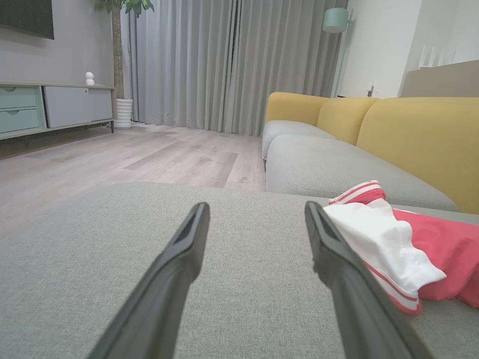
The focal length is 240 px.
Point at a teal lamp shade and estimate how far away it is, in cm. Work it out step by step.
Position in the image: (336, 15)
Endpoints: (323, 20), (348, 20)
Span in pixels = 348 - 323 = 25 px
Physical span ≈ 28.2 cm
Distance from the camera = focal length · physical span / span in pixels = 240 · 28.2 / 25 = 270.7 cm
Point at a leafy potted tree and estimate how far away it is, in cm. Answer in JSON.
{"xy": [123, 118], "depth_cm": 301.3}
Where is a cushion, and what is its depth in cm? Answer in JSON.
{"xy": [316, 166], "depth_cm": 84.6}
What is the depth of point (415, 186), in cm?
77.2
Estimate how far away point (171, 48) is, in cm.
341.4
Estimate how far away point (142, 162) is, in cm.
185.5
